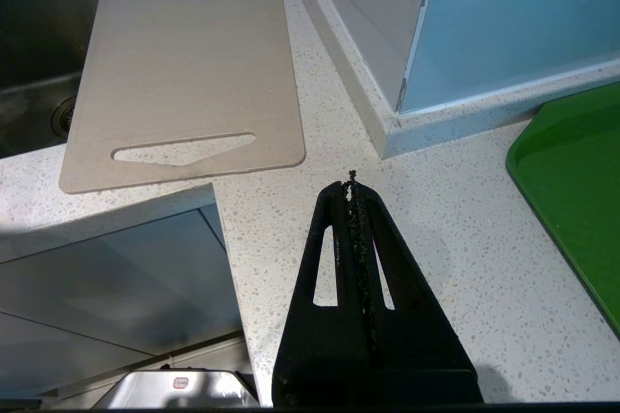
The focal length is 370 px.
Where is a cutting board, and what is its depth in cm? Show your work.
Position in the image: (187, 76)
Endpoints: (77, 98), (293, 71)
Span in pixels = √((293 - 77)² + (98 - 71)²) = 218 px
True span ≈ 23.7 cm
Depth = focal length · true span / span in pixels = 370 · 23.7 / 218 = 40.2 cm
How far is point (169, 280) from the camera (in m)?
0.519
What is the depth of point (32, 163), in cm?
37.2
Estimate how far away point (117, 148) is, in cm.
36.8
